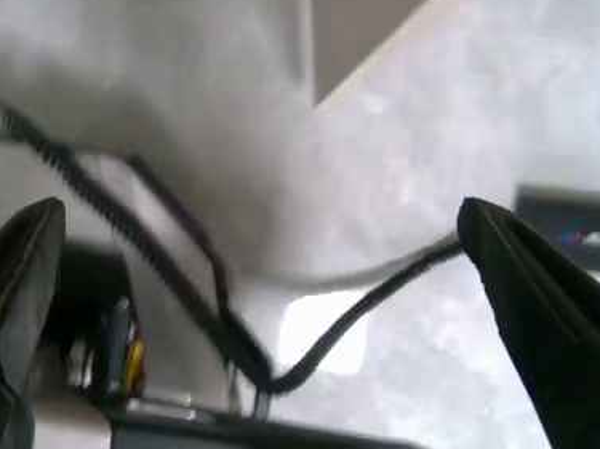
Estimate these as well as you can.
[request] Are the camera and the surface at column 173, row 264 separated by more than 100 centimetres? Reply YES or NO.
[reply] NO
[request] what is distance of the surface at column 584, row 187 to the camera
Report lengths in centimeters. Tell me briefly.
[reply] About 74.5 centimetres.
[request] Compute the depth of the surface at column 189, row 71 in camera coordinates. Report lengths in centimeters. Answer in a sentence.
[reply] That's 69.6 centimetres.
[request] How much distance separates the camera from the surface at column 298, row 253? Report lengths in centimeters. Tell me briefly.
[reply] Depth: 74.1 centimetres.
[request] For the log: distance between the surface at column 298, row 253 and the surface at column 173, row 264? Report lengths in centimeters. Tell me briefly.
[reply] approx 26.9 centimetres
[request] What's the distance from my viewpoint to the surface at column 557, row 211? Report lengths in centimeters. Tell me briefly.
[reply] Approximately 71.1 centimetres.
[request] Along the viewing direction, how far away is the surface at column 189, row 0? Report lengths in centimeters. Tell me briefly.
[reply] 68.4 centimetres.
